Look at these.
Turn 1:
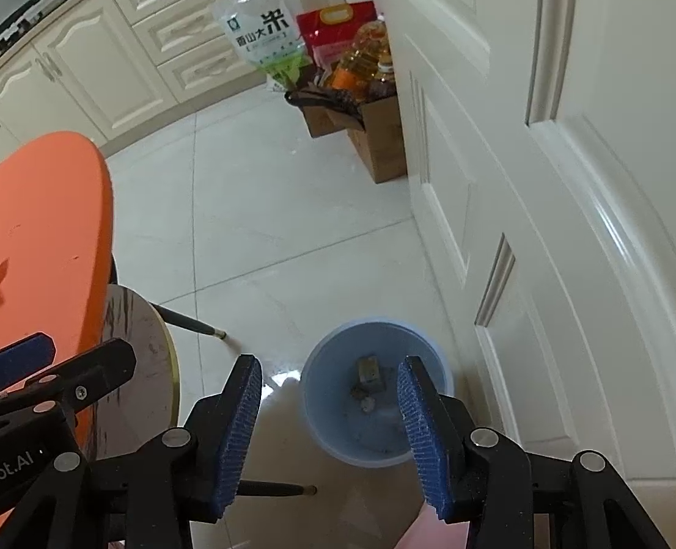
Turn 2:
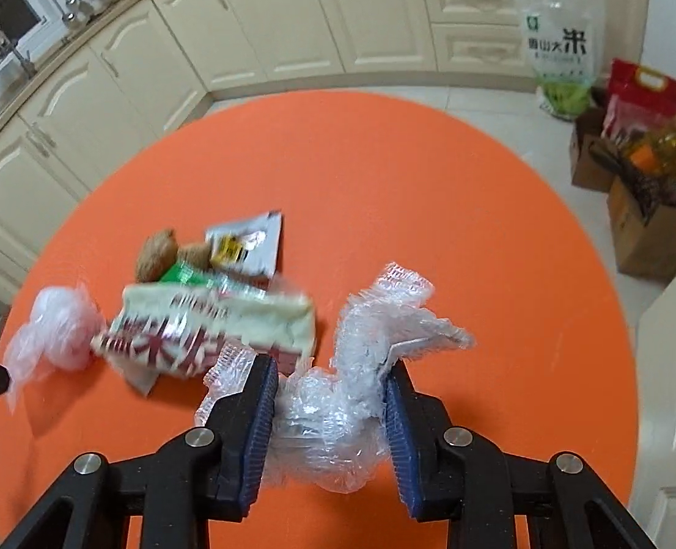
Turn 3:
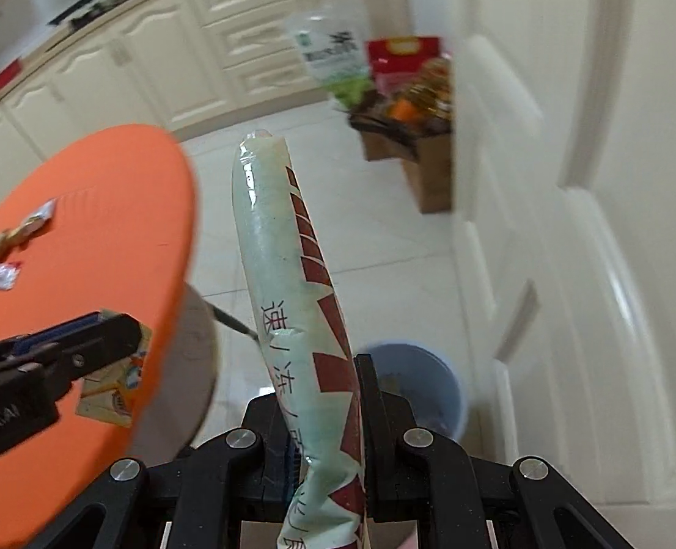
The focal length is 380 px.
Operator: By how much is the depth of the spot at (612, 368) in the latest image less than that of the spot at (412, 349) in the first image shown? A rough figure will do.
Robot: 437 millimeters
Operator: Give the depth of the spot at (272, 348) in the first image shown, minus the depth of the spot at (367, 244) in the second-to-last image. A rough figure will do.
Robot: 719 millimeters
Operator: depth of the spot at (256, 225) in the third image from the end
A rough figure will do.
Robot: around 1143 millimeters
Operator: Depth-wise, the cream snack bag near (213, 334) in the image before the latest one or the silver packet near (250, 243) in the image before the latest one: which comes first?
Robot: the cream snack bag
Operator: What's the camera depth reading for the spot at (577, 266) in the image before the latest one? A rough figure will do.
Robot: around 181 millimeters
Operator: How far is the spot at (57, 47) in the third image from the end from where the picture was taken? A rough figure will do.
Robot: around 1011 millimeters
